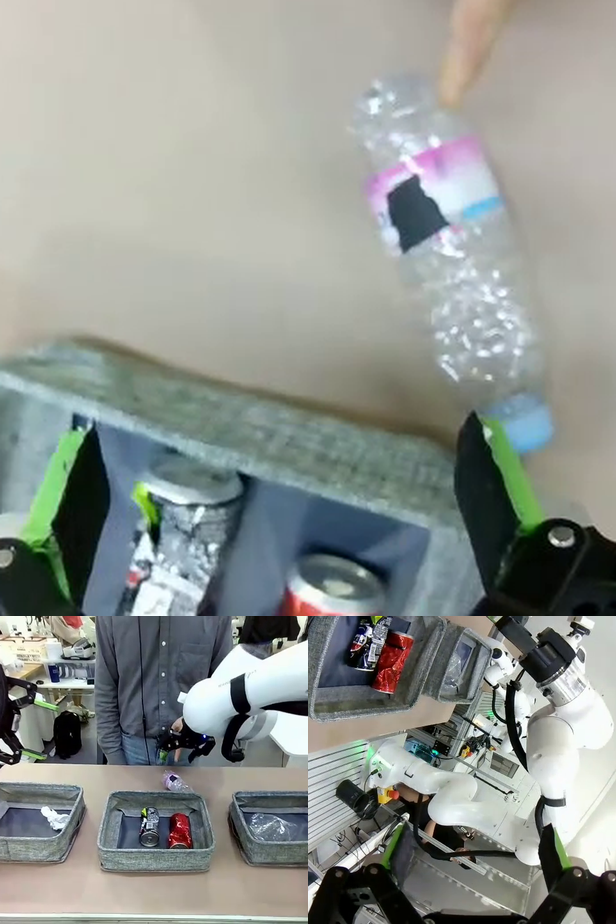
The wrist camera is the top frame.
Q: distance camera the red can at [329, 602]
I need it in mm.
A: Around 265 millimeters.
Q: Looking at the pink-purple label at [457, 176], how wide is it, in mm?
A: Around 31 millimeters.
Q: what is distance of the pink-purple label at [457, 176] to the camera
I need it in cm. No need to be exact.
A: Around 24 centimeters.
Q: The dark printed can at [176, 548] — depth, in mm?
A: Around 301 millimeters.
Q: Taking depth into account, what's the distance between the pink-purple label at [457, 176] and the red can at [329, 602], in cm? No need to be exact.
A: Around 19 centimeters.
